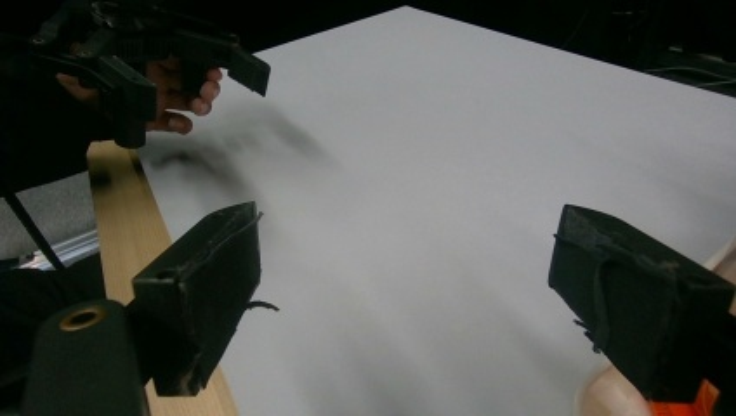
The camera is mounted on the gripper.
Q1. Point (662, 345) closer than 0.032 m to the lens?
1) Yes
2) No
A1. 2) No

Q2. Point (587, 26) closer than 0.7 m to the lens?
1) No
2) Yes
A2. 1) No

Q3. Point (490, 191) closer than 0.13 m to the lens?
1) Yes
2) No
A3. 2) No

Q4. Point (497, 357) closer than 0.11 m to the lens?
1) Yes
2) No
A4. 2) No

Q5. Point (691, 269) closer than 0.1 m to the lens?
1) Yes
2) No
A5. 1) Yes

